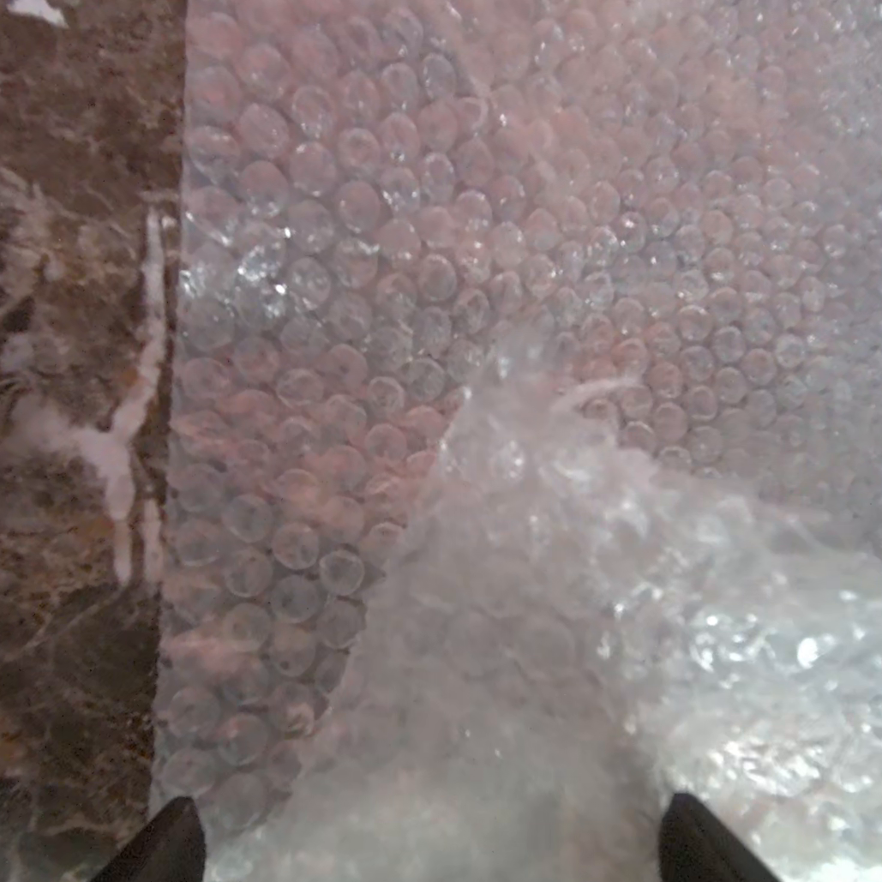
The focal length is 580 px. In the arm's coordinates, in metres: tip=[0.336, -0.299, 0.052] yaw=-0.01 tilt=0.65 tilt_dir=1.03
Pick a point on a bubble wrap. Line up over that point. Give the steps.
Bubble wrap: pixel (777, 201)
Where the gripper would land: (375, 760)
Error right in the image ≈ 0.114 m
Error up in the image ≈ 0.135 m
Image right, in the arm's axes = (cos(yaw), sin(yaw)) = (cos(-0.01), sin(-0.01)) = (1.000, -0.010)
Image up, in the arm's axes = (-sin(yaw), cos(yaw)) = (0.010, 1.000)
Move = error right * image right + error up * image up = 0.114 * (1.000, -0.010) + 0.135 * (0.010, 1.000) = (0.115, 0.134) m
New position = tip + move = (0.336, -0.299) + (0.115, 0.134) = (0.451, -0.165) m
Length of the move = sqrt(0.115^2 + 0.134^2) = 0.177 m
Lined up before moving (within 0.02 m)? 0.177 >= 0.02, so no
